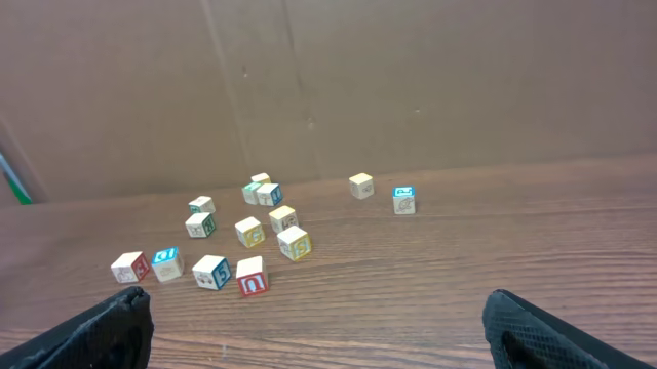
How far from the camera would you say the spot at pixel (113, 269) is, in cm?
Roughly 44.3 centimeters.
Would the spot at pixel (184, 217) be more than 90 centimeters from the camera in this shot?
No.
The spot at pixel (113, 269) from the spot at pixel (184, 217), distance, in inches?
Roughly 6.9 inches.
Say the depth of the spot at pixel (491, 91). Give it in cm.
Roughly 53.5 centimeters.
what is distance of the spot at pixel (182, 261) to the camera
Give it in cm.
Roughly 46.5 centimeters.
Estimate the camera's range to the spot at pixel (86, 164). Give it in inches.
Roughly 31.3 inches.
